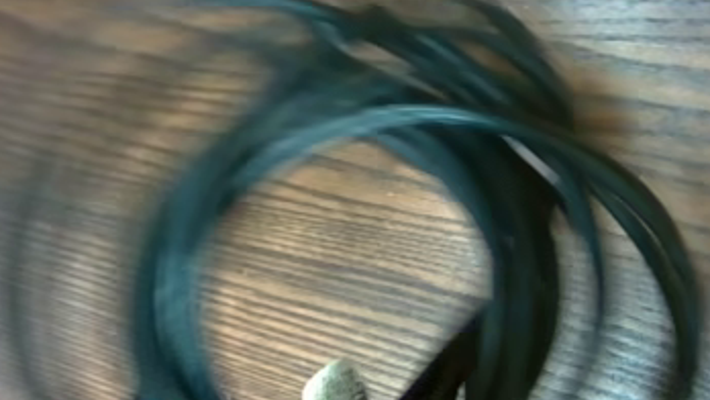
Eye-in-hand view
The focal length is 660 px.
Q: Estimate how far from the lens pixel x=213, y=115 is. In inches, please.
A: 8.7 inches
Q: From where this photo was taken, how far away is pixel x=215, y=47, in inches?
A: 8.5 inches
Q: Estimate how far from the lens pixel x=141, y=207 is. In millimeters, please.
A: 245 millimeters
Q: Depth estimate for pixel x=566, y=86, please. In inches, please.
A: 6.5 inches
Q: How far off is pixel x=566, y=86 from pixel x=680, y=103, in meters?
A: 0.028 meters
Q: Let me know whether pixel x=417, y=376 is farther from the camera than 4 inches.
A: yep
